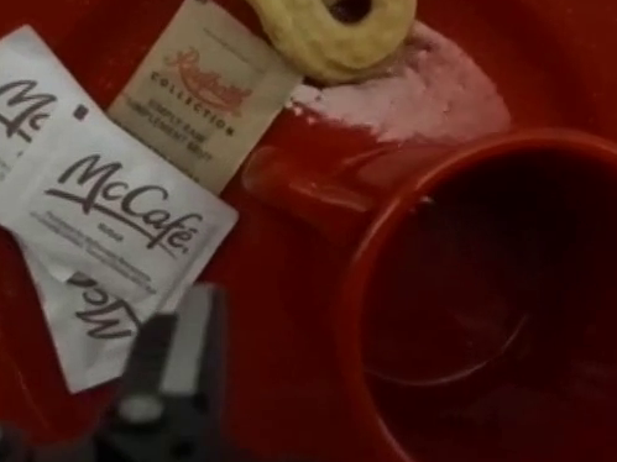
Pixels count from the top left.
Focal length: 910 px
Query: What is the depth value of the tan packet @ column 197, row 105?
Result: Its depth is about 27.1 centimeters.
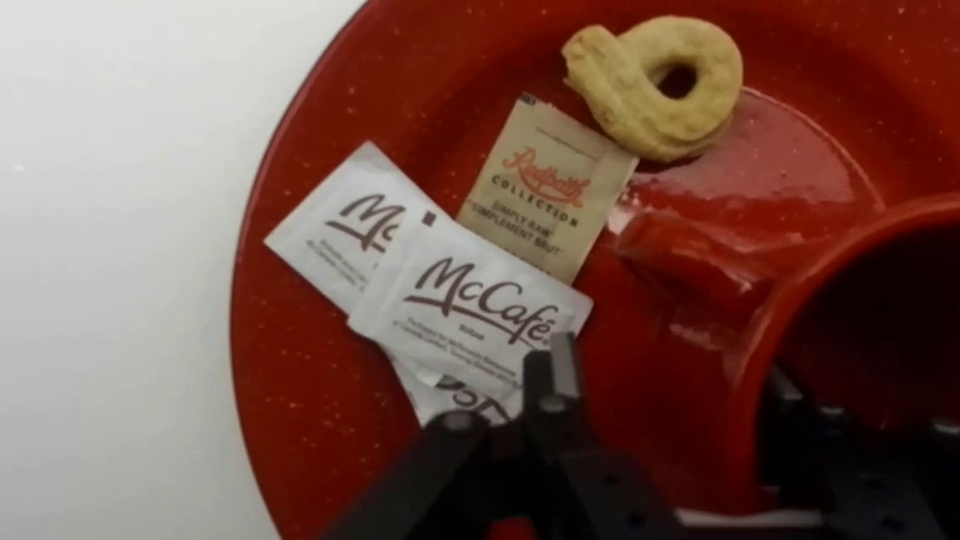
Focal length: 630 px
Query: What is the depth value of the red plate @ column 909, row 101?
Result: Its depth is about 18.7 centimeters.
